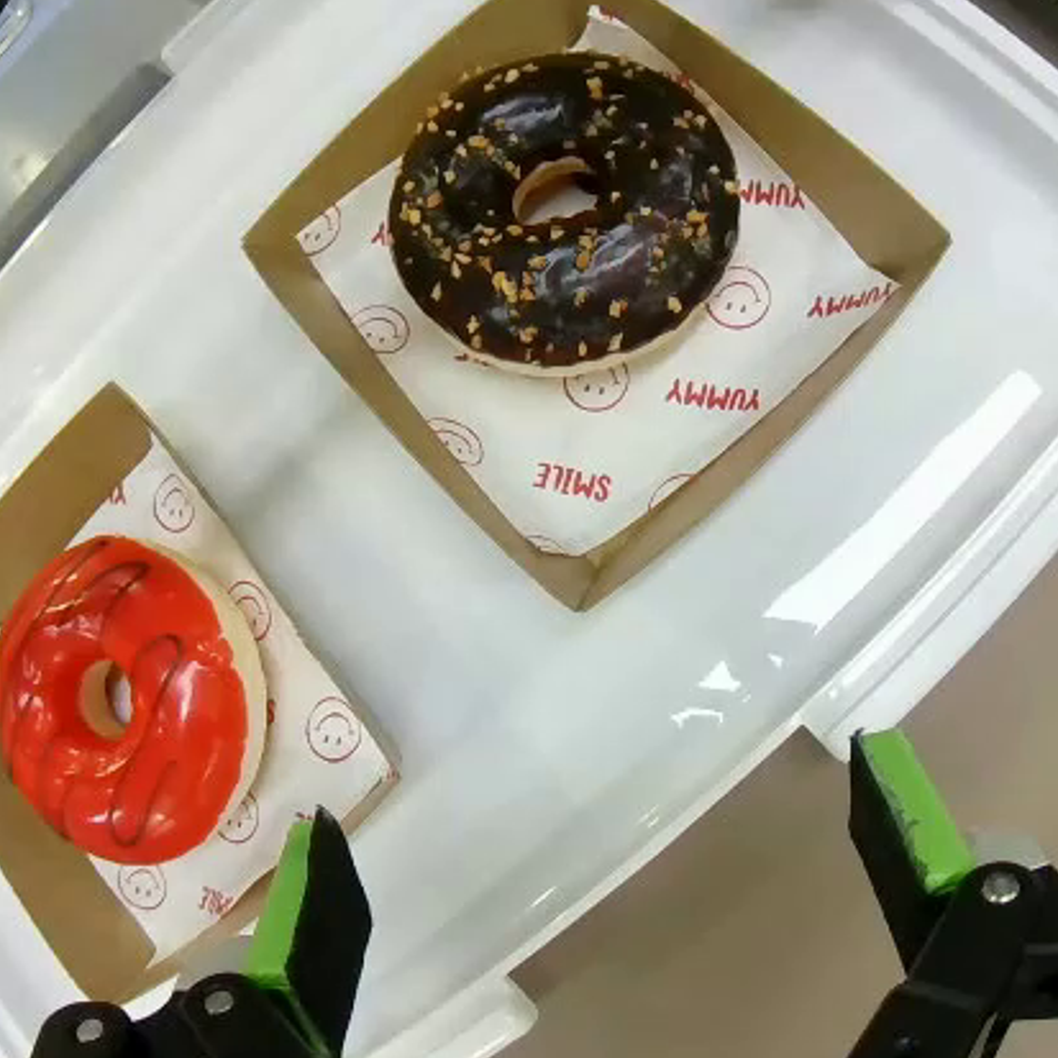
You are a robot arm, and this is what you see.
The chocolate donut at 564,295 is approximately 9.0 cm in width.
